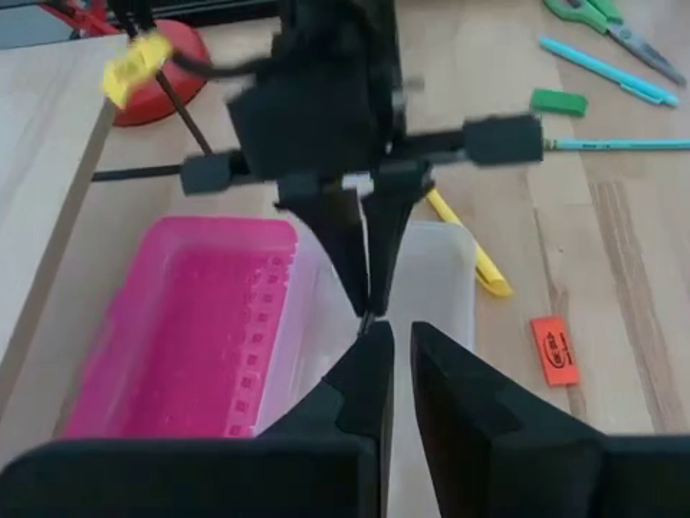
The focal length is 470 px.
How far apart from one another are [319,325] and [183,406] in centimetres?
11.4

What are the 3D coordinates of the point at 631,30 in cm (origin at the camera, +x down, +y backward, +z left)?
(-22.0, -43.7, -27.6)

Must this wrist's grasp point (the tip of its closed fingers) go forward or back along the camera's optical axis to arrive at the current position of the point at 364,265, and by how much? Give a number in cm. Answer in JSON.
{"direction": "forward", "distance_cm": 13.2}

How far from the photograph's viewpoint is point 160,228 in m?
0.388

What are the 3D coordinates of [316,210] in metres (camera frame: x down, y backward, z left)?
(-0.023, -0.222, 0.013)

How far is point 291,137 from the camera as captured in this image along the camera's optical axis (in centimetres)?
17.6

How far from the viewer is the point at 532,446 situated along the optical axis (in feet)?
0.156

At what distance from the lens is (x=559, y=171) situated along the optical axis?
14.97 inches

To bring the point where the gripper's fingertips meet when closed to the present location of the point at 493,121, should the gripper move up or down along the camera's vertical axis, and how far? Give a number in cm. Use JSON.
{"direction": "up", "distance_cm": 7.5}

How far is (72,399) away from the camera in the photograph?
35.8cm

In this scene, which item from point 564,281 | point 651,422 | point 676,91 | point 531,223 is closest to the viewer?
point 651,422

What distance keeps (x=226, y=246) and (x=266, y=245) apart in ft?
0.119

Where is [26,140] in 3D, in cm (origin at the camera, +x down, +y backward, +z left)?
(-7.3, -29.2, 19.6)

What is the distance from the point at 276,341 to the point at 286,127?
20.2 cm

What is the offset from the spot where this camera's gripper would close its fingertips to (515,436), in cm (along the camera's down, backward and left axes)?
(0.2, 5.2, -0.7)

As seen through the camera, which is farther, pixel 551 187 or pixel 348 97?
pixel 551 187

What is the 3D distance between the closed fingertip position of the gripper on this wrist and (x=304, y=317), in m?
0.251

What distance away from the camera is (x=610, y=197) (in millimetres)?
360

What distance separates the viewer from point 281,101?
16.2 cm

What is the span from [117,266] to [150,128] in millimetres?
166

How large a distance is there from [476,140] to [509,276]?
182 mm

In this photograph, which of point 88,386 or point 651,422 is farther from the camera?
point 88,386

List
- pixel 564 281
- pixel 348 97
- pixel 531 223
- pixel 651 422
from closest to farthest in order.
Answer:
1. pixel 348 97
2. pixel 651 422
3. pixel 564 281
4. pixel 531 223

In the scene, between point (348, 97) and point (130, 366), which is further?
point (130, 366)

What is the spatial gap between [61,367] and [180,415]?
117 mm

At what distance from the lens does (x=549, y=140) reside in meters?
0.396

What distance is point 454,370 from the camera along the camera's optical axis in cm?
7.9
